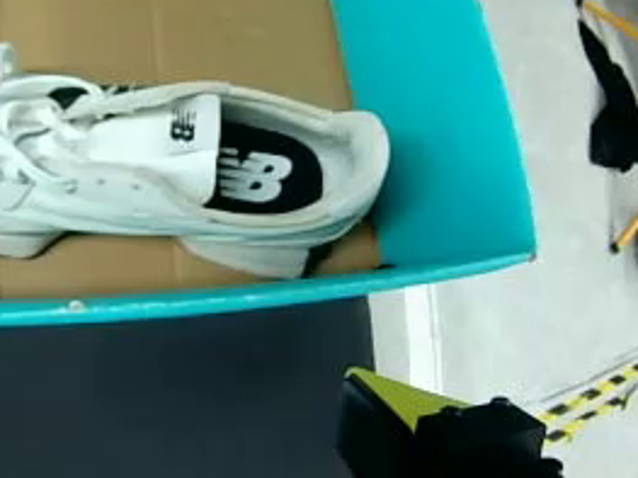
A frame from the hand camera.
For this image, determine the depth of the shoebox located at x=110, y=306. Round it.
6 inches

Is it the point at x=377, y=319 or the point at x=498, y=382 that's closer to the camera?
The point at x=377, y=319

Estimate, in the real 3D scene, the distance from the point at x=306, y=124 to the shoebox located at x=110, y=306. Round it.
6 inches

